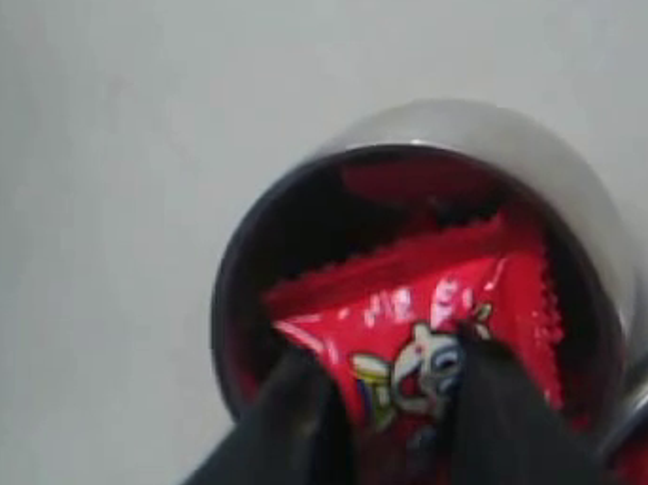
Input: What's the along-axis gap between the gripper tips and the steel bowl located at (289,227)? Tell me briefly.
Output: 0.048 m ahead.
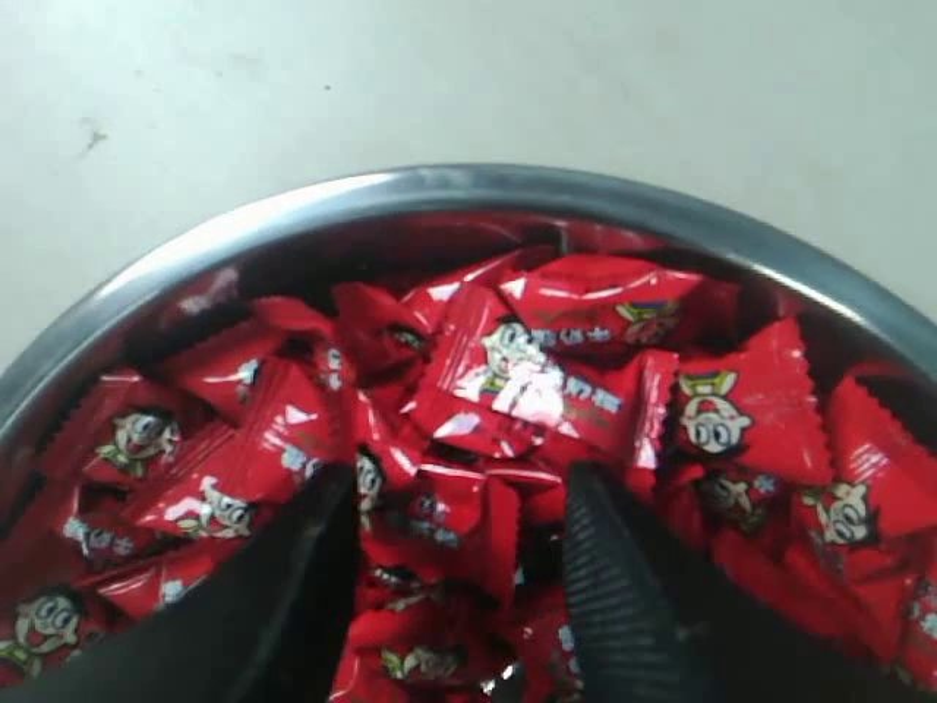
Input: What's the along-axis gap between the gripper tips and the steel bowl located at (311,237)? Tell me briefly.
Output: 0.029 m ahead.
